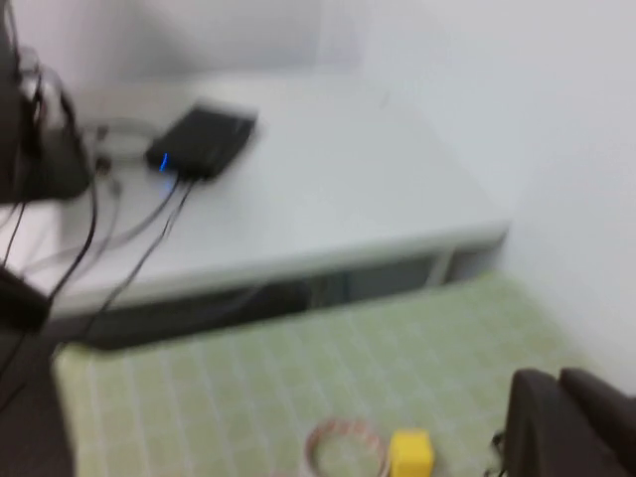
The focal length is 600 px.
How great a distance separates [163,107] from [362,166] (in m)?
0.431

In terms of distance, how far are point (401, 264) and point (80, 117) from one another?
666mm

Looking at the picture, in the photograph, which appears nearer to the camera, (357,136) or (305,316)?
(305,316)

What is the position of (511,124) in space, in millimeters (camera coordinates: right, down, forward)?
(289, -188, 898)

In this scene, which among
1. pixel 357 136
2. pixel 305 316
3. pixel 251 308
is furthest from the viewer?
pixel 357 136

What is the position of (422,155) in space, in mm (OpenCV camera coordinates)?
(197, -177, 1112)

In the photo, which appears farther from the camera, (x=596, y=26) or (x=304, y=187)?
(x=304, y=187)

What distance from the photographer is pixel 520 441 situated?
10.9 cm

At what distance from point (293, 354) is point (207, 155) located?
1.451 ft

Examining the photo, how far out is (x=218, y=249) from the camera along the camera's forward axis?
0.857 m

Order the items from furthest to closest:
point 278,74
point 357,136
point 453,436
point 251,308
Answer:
point 278,74 → point 357,136 → point 251,308 → point 453,436

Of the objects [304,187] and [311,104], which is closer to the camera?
[304,187]

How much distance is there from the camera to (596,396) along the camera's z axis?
0.333 ft

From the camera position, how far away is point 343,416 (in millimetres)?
649

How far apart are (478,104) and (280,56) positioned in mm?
728

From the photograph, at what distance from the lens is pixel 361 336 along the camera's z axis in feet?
2.433

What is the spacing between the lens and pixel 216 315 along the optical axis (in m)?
0.943

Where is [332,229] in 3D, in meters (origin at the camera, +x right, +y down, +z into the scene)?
(0.025, -0.035, 0.916)

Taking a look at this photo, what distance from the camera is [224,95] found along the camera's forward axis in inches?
49.93

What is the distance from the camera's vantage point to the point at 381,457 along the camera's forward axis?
0.608 m

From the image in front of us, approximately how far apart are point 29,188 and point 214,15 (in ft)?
2.335

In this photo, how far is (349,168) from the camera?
3.481 feet

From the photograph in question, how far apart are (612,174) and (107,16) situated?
1.129 meters
